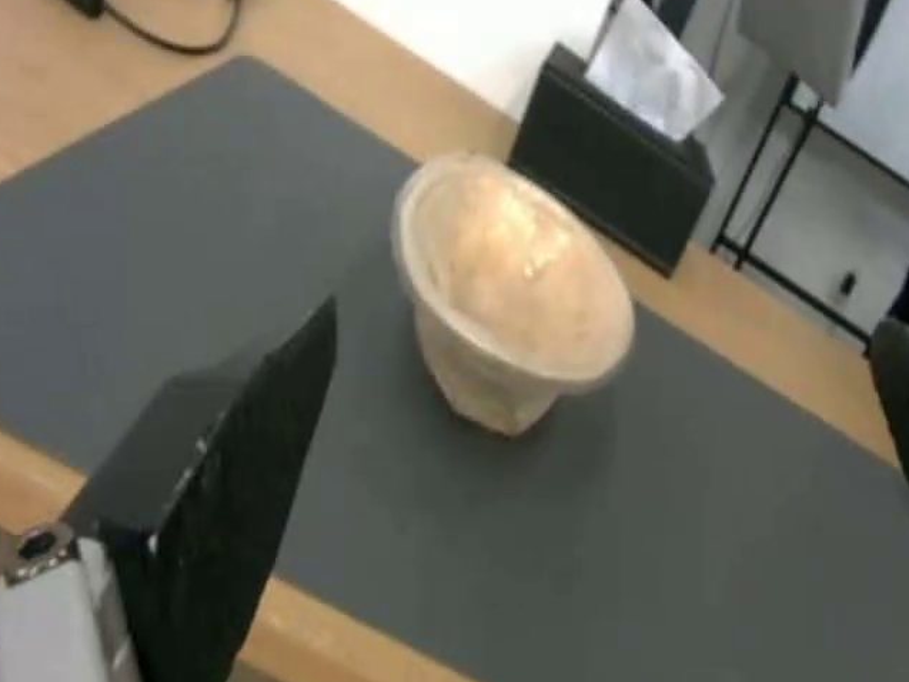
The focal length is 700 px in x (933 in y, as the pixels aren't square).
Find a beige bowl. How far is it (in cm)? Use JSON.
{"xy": [518, 296], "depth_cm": 47.8}
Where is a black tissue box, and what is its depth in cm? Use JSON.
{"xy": [642, 186], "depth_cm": 70.9}
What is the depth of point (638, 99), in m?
0.73
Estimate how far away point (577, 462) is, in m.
0.44
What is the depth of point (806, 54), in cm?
183.6
